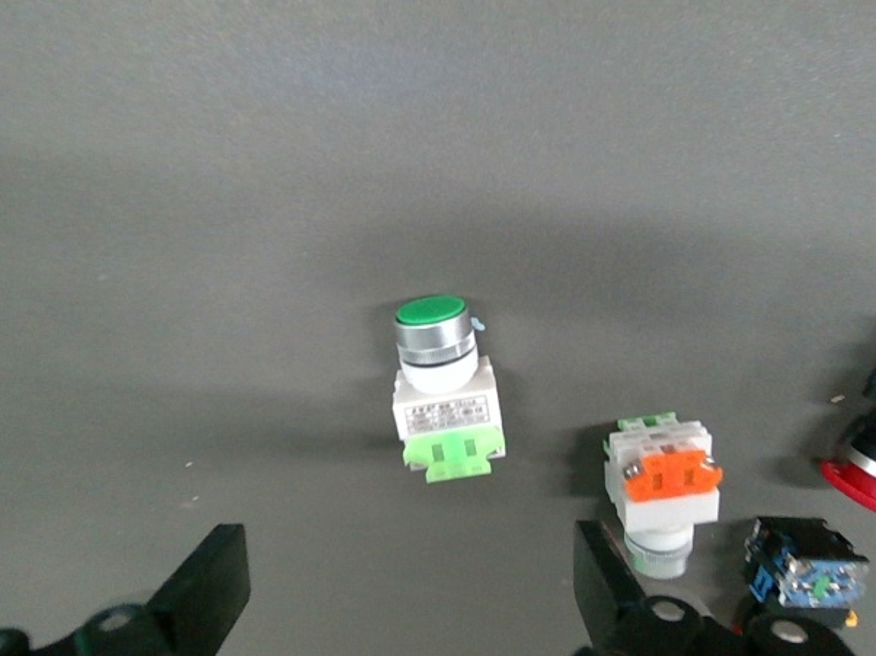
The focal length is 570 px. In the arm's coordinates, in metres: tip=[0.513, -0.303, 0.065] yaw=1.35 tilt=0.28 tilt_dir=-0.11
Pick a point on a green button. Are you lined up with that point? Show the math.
Green button: at (429, 310)
Going straight down, the gripper lands at: (415, 471)
Gap right in the image ≈ 0.006 m
Gap up in the image ≈ 0.058 m
Image right, in the arm's axes = (cos(yaw), sin(yaw)) = (cos(1.35), sin(1.35)) = (0.219, 0.976)
Image up, in the arm's axes = (-sin(yaw), cos(yaw)) = (-0.976, 0.219)
Move = gap right · image right + gap up · image up = 0.006 · (0.219, 0.976) + 0.058 · (-0.976, 0.219) = (-0.055, 0.019) m
New position = tip + move = (0.513, -0.303) + (-0.055, 0.019) = (0.458, -0.284) m
Distance to move = √((-0.055)² + 0.019²) = 0.058 m
Lined up (within 0.02 m)? 0.058 ≥ 0.02, so no
